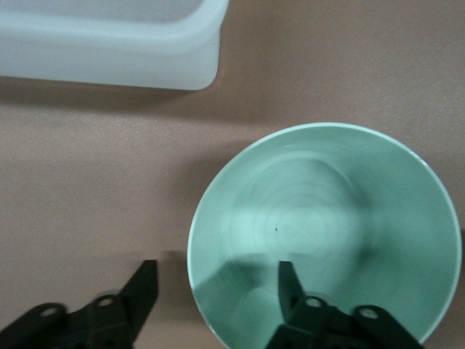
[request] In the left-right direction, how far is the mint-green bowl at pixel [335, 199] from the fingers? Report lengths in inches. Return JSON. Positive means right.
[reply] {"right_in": 2.7}
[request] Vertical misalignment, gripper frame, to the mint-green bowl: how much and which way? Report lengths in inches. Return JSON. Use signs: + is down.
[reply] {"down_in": -1.9}
